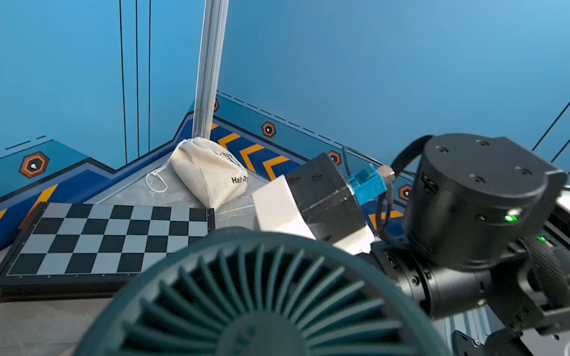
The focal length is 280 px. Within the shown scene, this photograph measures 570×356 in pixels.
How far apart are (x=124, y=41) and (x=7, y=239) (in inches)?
15.38

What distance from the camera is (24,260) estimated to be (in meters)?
0.40

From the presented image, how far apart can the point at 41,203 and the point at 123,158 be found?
19.2cm

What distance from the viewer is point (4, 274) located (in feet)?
1.22

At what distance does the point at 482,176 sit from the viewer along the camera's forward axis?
16.4 cm

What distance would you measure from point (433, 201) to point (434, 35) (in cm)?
52.0

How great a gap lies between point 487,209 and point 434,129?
0.54 m

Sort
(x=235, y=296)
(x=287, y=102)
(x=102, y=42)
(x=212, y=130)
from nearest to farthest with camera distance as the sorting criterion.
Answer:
(x=235, y=296)
(x=102, y=42)
(x=287, y=102)
(x=212, y=130)

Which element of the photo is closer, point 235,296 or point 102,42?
point 235,296

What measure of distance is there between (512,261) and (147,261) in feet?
1.52

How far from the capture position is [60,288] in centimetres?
40.0

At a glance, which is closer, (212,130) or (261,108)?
(261,108)

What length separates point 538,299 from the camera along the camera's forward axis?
7.72 inches

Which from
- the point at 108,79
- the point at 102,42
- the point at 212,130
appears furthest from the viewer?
the point at 212,130

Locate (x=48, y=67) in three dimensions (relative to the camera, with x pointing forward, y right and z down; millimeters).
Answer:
(397, -375, -163)

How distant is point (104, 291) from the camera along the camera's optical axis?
1.401ft

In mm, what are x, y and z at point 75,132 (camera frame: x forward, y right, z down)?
(488, -396, -81)

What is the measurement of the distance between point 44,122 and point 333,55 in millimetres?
590

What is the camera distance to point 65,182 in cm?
51.4

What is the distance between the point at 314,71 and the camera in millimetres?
677

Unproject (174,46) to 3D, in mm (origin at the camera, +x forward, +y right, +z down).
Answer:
(624, -267, -296)

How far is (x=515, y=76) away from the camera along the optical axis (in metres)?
0.55
